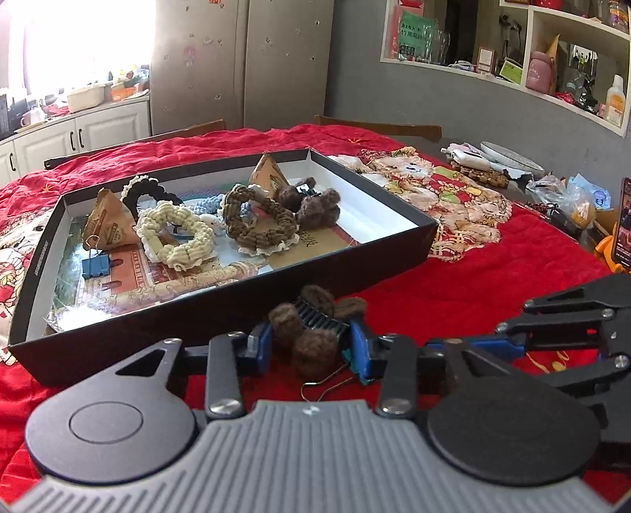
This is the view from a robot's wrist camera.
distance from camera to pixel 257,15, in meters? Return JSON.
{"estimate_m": 1.037}
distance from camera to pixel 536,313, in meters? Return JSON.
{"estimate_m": 0.136}
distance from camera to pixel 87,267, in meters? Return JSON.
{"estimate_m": 0.185}
